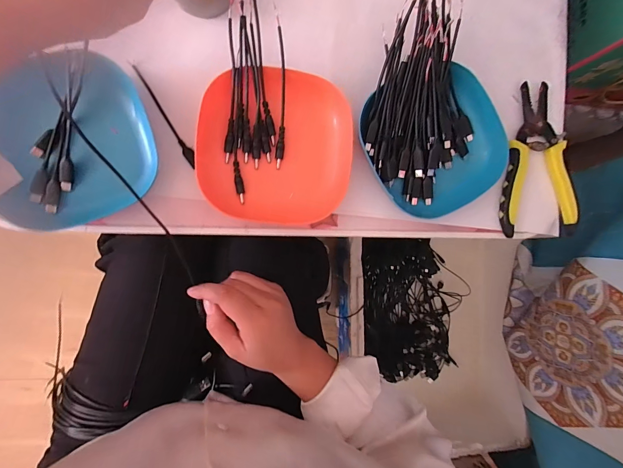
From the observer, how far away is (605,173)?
0.579m

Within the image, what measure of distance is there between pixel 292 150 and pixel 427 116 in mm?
137

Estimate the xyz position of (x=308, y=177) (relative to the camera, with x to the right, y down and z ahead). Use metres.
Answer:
(-0.003, -0.057, 0.326)

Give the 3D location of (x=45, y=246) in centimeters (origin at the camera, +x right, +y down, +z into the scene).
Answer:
(-69.4, 3.3, 84.8)

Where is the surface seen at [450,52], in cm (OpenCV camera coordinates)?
(13.0, -17.0, 30.5)

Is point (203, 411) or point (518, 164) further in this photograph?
point (518, 164)

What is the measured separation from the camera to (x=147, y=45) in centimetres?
30.3

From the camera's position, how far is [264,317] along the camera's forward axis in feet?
1.002

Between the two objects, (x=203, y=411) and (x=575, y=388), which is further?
(x=575, y=388)

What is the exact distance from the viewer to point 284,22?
32.5 cm

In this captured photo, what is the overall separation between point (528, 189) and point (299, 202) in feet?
0.882

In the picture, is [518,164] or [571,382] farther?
[571,382]

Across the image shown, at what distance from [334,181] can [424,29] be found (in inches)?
6.23

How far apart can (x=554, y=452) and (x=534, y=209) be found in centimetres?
54.2

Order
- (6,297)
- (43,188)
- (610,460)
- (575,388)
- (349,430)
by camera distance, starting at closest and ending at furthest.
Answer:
(43,188)
(349,430)
(610,460)
(575,388)
(6,297)

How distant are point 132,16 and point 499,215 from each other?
371 millimetres

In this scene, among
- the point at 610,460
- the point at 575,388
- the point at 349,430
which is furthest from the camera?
the point at 575,388

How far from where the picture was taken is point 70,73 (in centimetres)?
27.5

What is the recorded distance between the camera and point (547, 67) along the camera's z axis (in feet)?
1.189

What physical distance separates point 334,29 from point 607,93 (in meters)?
0.630

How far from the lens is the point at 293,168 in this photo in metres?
0.325

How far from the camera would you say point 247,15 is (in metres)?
0.275

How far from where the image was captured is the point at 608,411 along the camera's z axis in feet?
1.748
